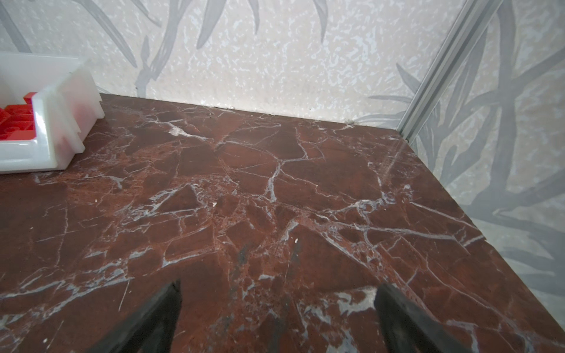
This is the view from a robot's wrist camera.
Query: What's the approach-axis offset to the containers at [46, 134] from the fingertips?
Result: 14.3 cm
Query: lateral offset of the containers at [46, 134] from the gripper fingers?
Result: left by 23.4 cm
Query: vertical offset of the containers at [46, 134] from the tool axis in the gripper's frame?
Result: up by 3.2 cm
